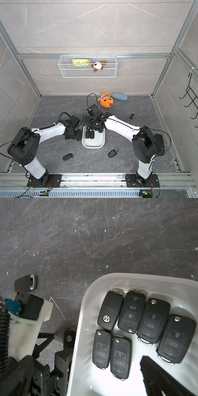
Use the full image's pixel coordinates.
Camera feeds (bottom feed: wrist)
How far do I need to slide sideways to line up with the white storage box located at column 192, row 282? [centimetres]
10.8 centimetres right

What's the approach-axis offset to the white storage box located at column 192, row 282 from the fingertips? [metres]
0.048 metres

